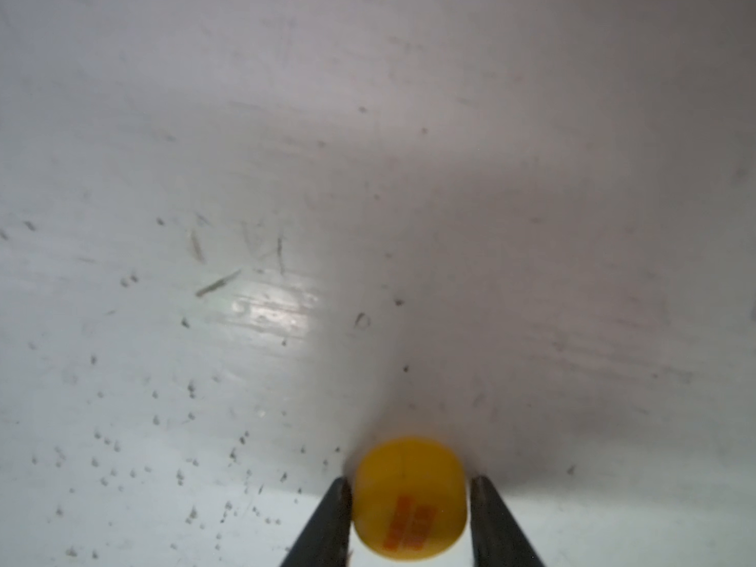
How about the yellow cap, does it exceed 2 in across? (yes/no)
No.

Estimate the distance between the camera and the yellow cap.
Approximately 3.2 in.

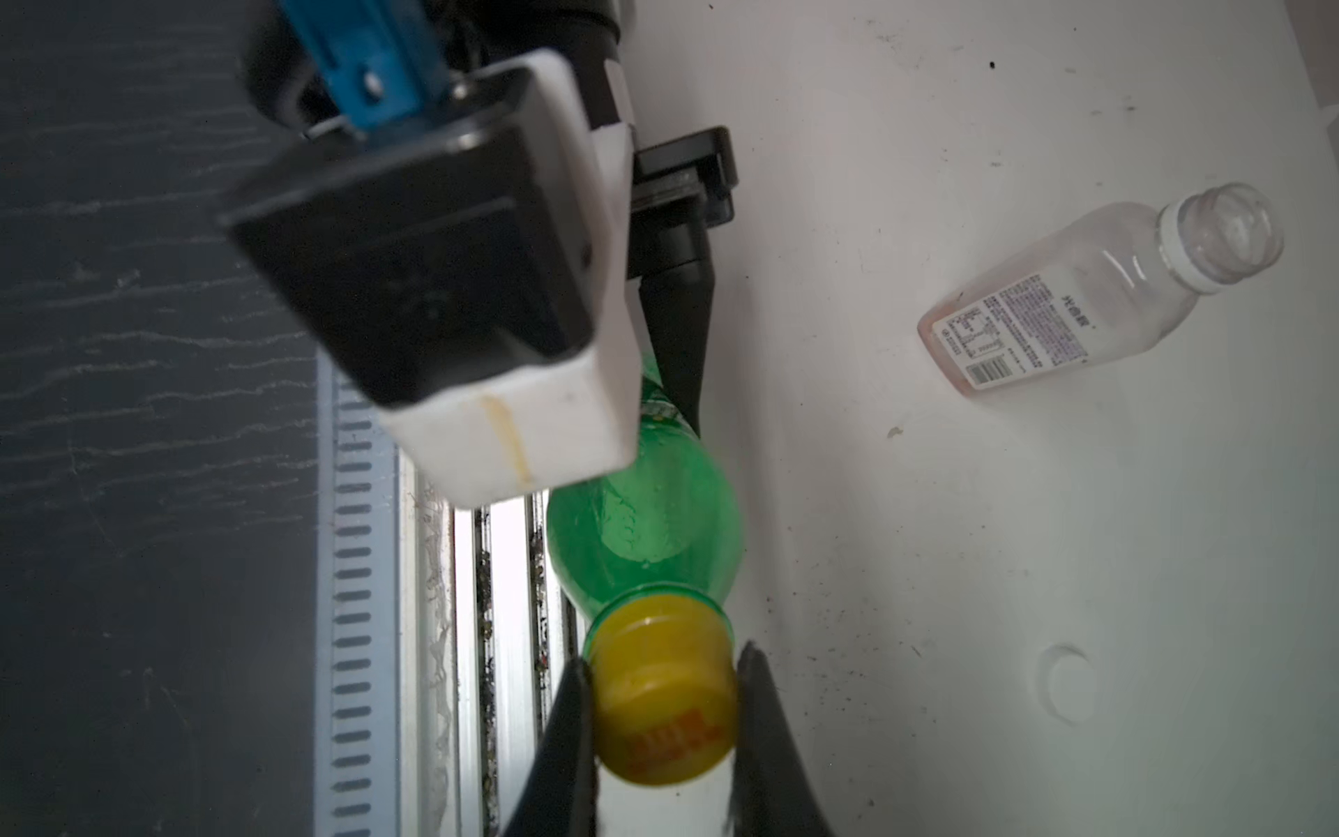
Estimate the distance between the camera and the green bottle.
Approximately 4.4 in.

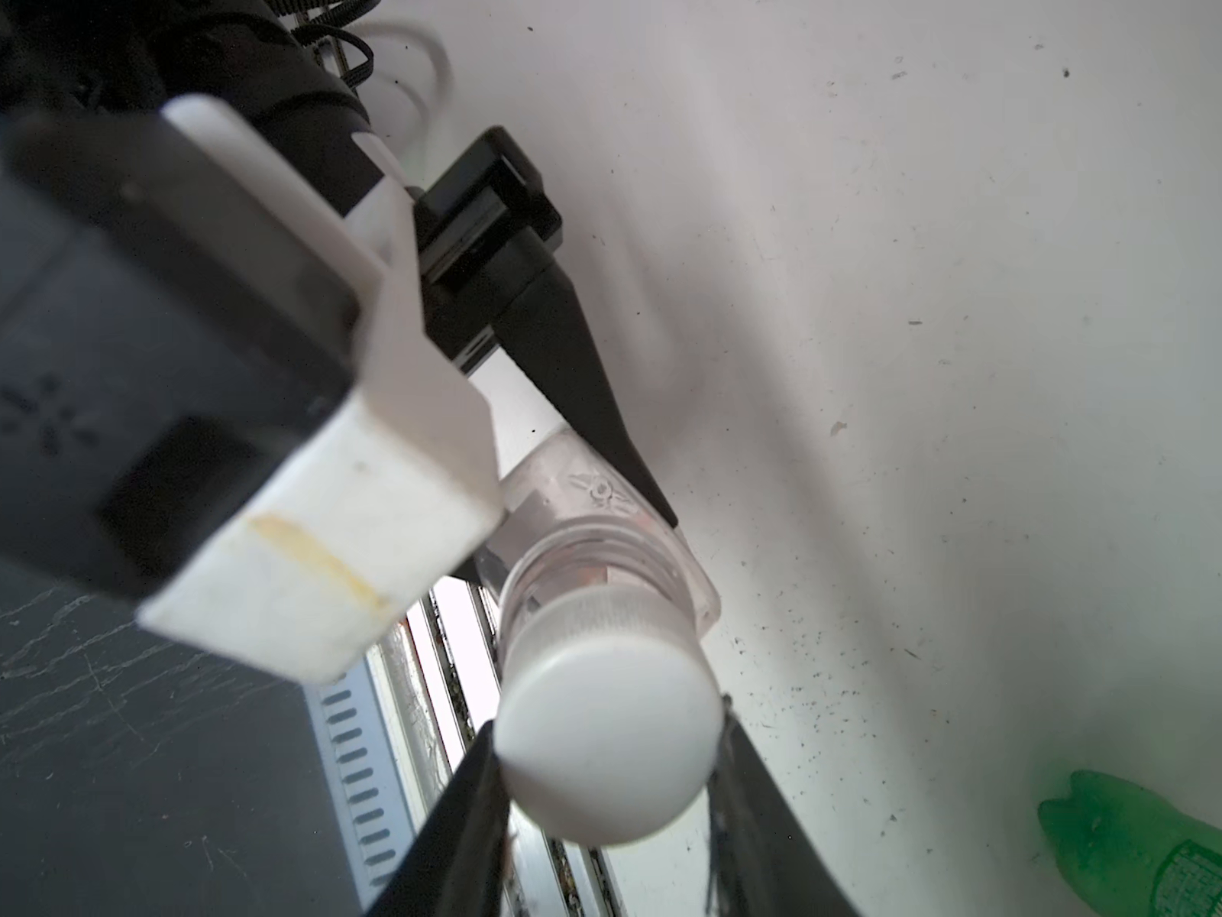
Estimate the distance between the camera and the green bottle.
Approximately 9.3 in.

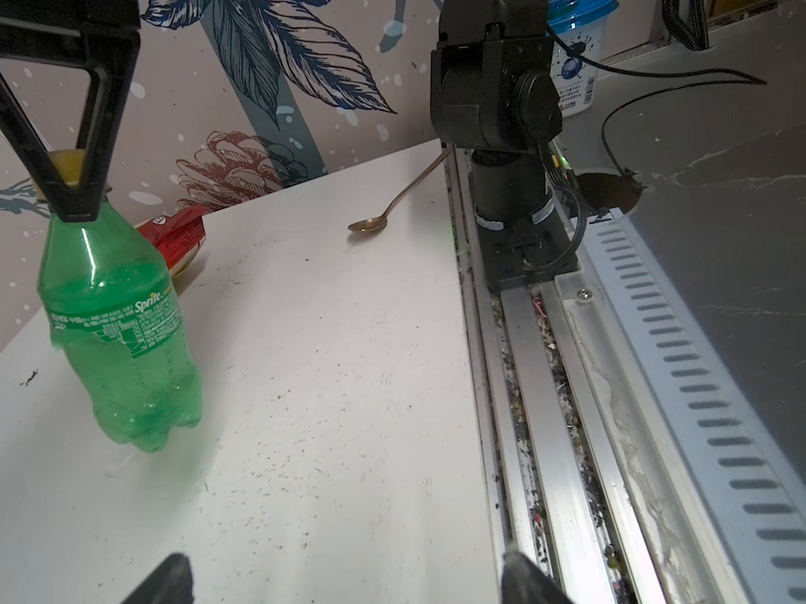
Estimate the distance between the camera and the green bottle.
Approximately 7.8 in.

